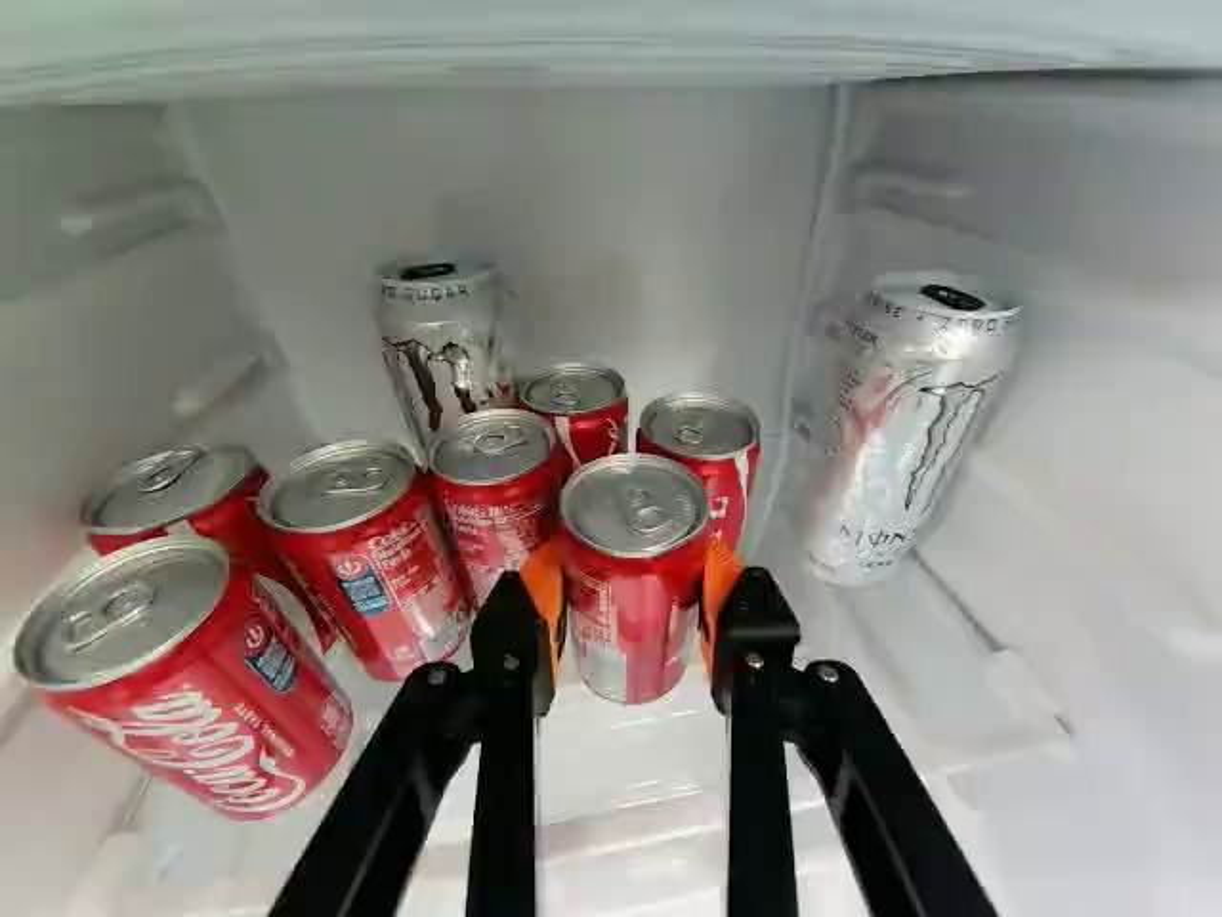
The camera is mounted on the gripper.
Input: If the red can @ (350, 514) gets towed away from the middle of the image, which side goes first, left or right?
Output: left
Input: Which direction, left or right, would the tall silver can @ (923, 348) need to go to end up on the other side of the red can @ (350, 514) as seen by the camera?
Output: left
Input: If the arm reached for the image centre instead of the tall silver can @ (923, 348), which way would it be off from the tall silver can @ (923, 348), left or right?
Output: left
